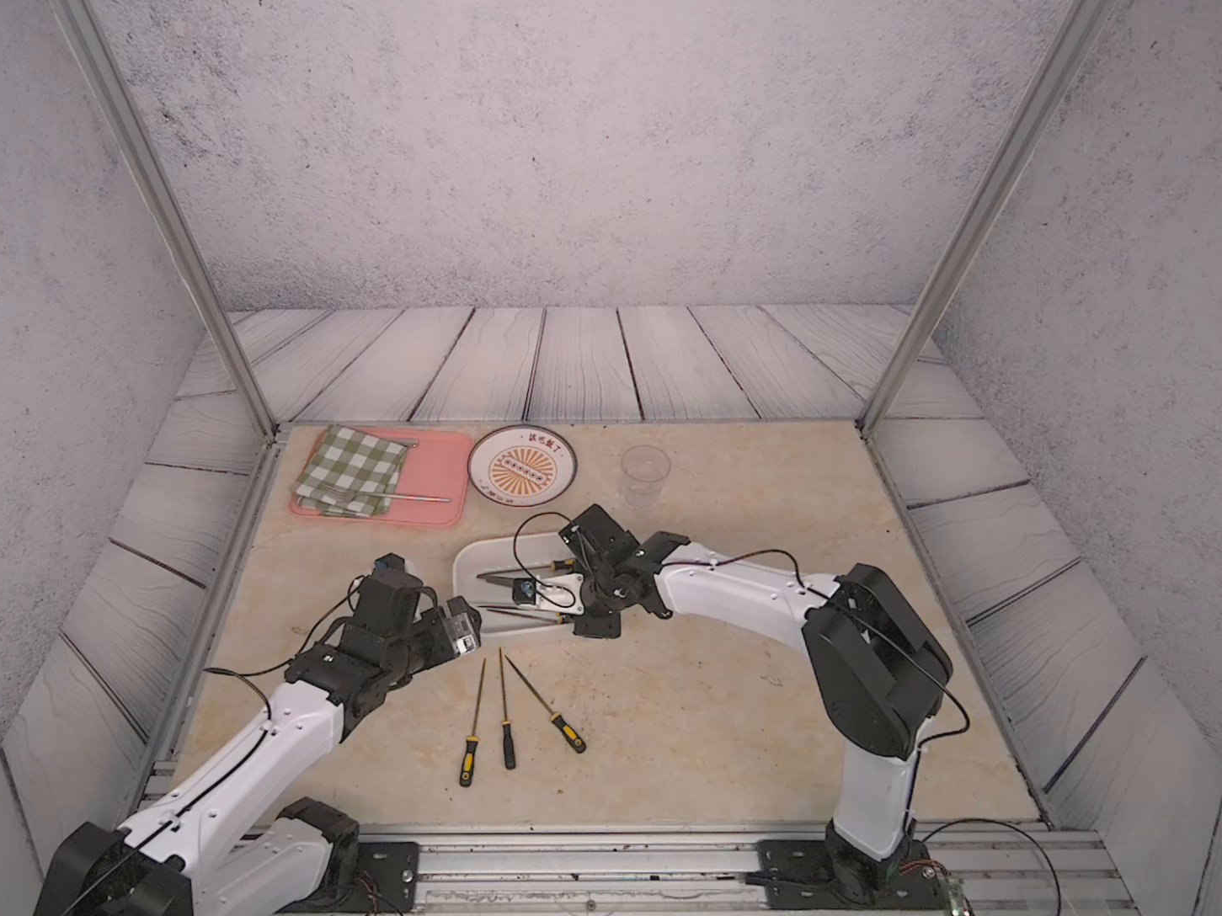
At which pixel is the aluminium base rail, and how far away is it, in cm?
(481, 876), 75.9 cm
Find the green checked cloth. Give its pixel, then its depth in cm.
(347, 471), 114.5 cm
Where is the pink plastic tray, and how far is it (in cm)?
(413, 476), 114.9 cm
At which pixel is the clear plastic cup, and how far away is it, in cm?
(644, 467), 110.7 cm
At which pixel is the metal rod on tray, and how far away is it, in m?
(393, 495), 1.120 m
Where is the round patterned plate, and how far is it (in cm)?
(520, 465), 116.9 cm
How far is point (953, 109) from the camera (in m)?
0.850
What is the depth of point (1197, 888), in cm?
65.5
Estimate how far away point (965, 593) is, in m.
1.006
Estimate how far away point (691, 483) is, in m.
1.140
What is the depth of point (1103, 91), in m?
0.757
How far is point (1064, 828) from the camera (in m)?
0.824
